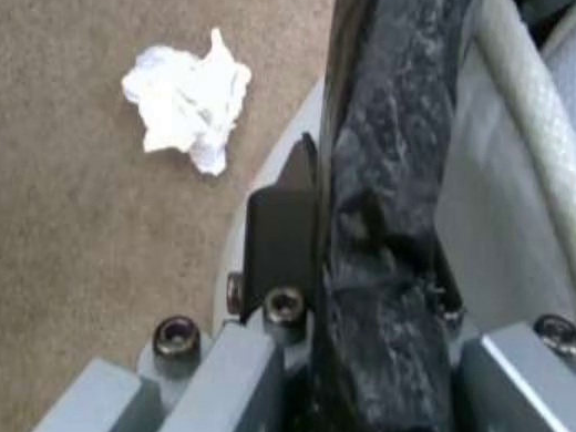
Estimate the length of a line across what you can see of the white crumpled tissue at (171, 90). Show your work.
True size: about 9.6 cm
Edges: (123, 76), (241, 110)
Size in pixels = sqrt((241 - 123)^2 + (110 - 76)^2) = 123 px
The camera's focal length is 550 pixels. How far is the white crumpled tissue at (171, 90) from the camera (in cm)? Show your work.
Distance = focal length * true size / size in pixels = 550 * 9.6 / 123 = 42.9 cm
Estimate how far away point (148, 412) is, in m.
0.082
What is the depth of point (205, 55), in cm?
47.0
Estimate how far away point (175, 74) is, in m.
0.438
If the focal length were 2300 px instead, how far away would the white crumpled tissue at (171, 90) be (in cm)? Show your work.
Distance = focal length * true size / size in pixels = 2300 * 9.6 / 123 = 179.5 cm
